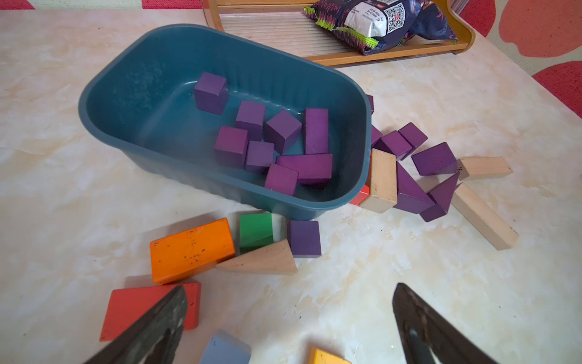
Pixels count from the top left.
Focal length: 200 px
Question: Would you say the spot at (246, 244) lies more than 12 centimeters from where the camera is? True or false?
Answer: True

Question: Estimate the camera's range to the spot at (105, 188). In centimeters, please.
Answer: 19.6 centimeters

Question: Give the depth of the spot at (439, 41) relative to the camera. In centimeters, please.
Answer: 39.3 centimeters

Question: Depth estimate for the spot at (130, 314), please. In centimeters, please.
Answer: 14.4 centimeters

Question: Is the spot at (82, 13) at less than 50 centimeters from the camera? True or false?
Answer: True

